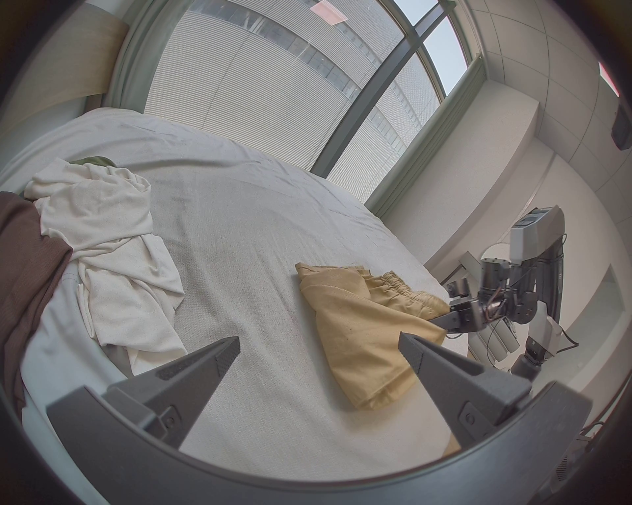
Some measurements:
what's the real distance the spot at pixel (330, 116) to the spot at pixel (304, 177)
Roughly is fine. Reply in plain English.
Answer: Roughly 703 millimeters in a straight line.
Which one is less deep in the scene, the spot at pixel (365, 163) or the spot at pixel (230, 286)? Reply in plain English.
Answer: I'd say the spot at pixel (230, 286).
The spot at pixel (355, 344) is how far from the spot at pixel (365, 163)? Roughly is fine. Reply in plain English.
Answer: Looks like 1717 millimeters.
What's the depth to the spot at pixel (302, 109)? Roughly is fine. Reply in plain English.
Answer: About 1016 millimeters.
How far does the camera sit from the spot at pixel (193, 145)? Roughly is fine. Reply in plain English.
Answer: I'd estimate 468 millimeters.
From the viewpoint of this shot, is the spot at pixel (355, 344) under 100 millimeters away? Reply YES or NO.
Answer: NO
